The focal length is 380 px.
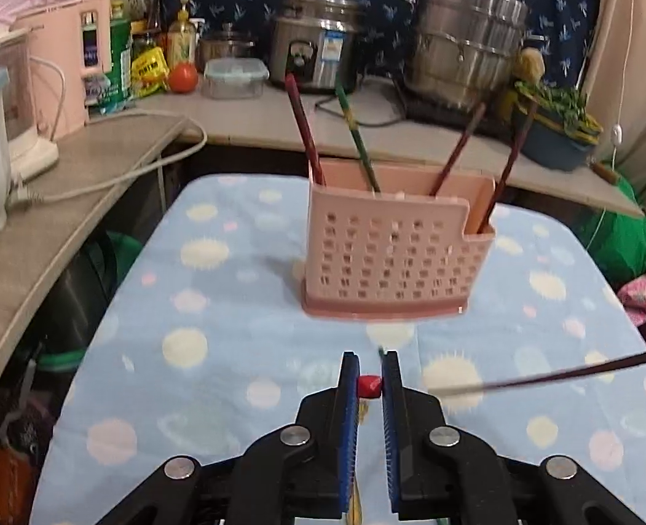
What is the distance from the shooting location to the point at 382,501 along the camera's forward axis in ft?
0.804

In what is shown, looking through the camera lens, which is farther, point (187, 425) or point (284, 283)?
point (284, 283)

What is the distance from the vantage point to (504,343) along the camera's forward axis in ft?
1.216

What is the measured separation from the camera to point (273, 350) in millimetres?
351

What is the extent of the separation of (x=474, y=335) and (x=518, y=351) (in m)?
0.054

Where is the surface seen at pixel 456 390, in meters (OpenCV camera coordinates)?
(0.124, 0.121, 0.327)

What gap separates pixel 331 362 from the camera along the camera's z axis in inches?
13.63

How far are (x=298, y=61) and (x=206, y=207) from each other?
503mm

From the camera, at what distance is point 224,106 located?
30.39 inches

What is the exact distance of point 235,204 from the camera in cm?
54.4

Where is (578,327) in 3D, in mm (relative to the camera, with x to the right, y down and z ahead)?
(321, 85, 395)

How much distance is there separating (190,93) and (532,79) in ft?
2.955

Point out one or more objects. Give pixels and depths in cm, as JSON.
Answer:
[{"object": "pink holder", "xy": [394, 259], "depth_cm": 34.6}]

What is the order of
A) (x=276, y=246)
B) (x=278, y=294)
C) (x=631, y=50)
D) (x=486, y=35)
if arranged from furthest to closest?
(x=631, y=50) > (x=486, y=35) > (x=276, y=246) > (x=278, y=294)

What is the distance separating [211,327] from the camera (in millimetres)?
365

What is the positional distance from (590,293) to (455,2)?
0.668m

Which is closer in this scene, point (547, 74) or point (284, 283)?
point (284, 283)

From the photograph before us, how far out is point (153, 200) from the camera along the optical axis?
2.304 ft
